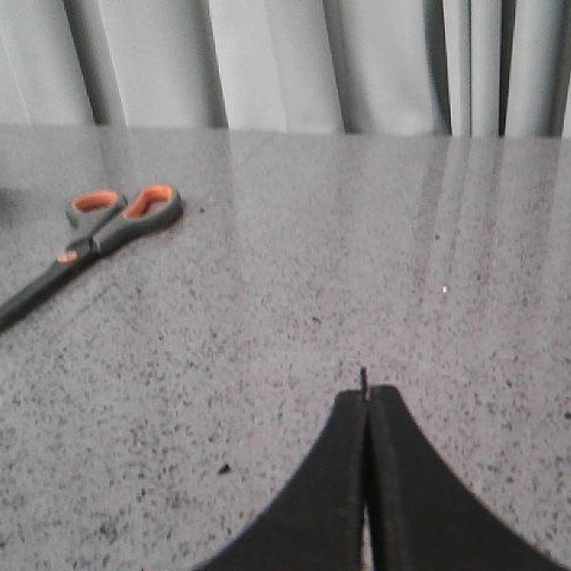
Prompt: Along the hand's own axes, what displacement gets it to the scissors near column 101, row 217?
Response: 17.6 cm to the left, 3.1 cm down and 28.2 cm forward

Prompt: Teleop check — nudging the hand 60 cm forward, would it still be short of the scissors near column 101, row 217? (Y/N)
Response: N

